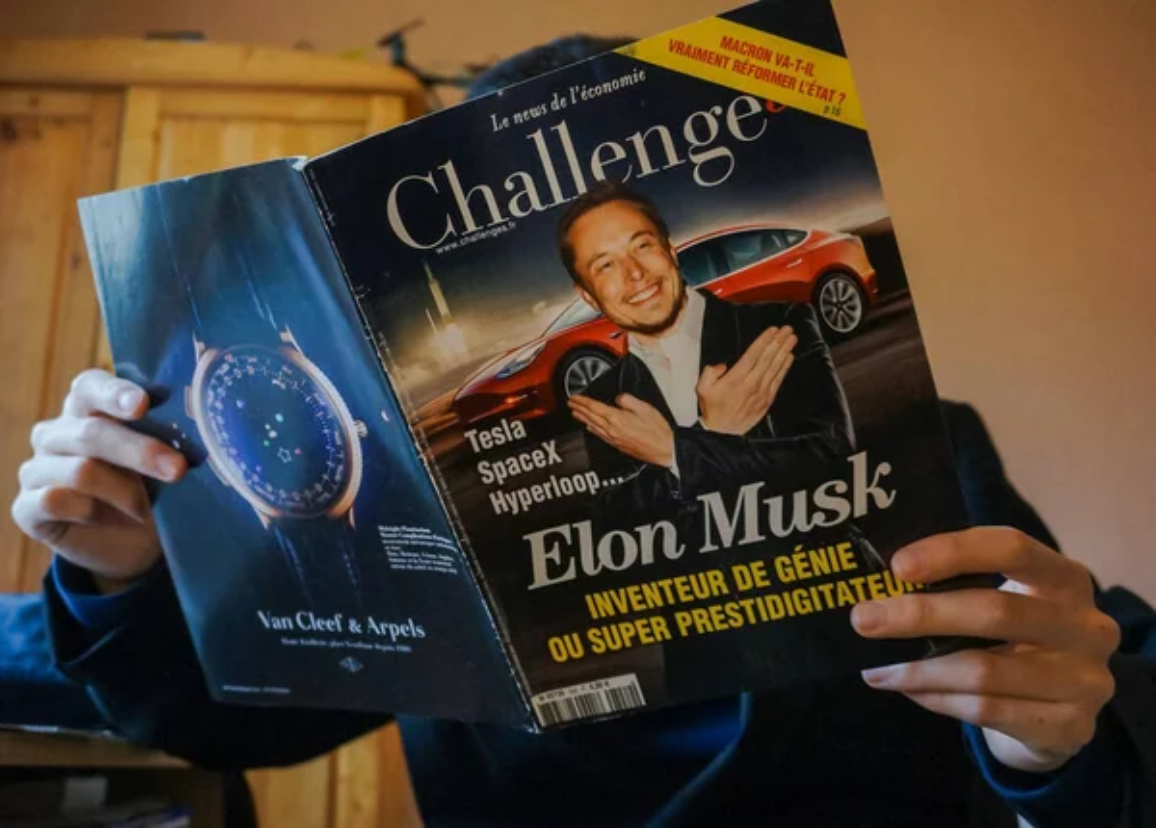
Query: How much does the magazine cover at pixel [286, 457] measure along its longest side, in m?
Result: 0.273 meters or so.
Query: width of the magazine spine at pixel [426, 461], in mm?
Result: Maybe 5 millimeters.
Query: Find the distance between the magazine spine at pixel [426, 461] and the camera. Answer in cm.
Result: Roughly 58.0 centimeters.
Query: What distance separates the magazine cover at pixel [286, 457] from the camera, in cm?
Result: I'd say 63.0 centimeters.
